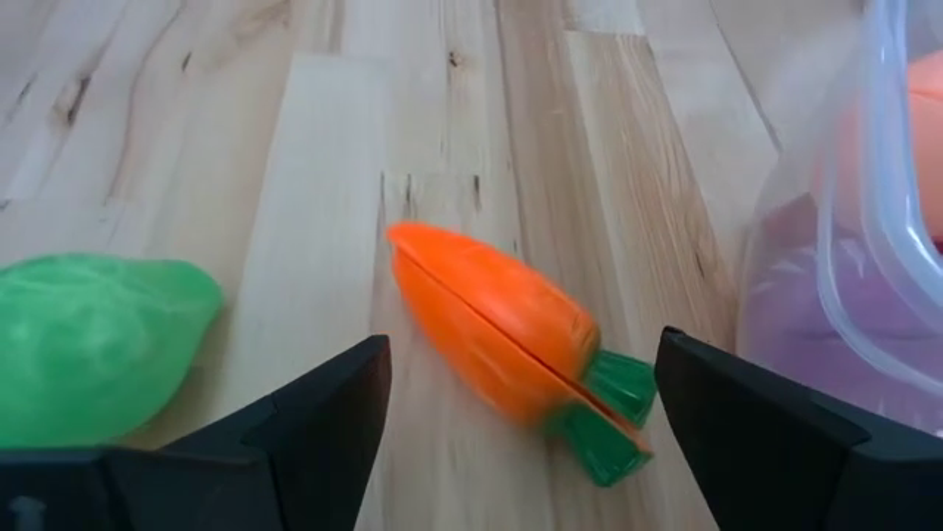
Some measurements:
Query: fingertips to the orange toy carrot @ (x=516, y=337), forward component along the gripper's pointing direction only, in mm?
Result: Approximately 12 mm.
